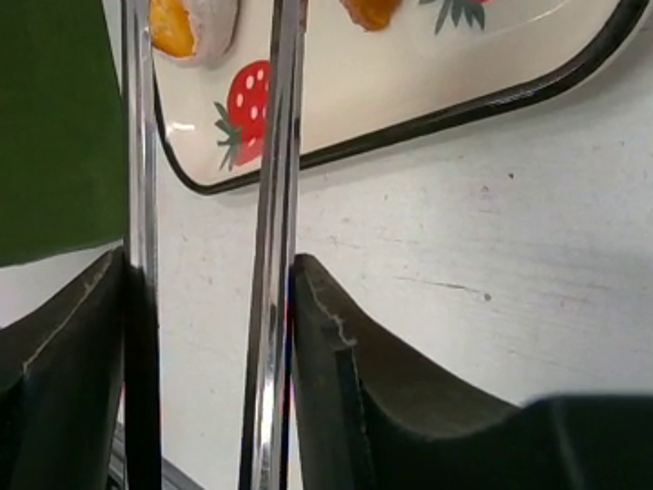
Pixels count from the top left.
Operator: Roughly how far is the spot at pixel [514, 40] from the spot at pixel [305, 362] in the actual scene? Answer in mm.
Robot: 133
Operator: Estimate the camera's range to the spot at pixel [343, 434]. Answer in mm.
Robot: 73
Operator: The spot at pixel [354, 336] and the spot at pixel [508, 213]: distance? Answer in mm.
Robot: 134
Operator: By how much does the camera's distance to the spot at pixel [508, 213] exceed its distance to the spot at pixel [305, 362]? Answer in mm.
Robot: 112
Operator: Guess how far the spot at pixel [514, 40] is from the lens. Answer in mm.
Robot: 204
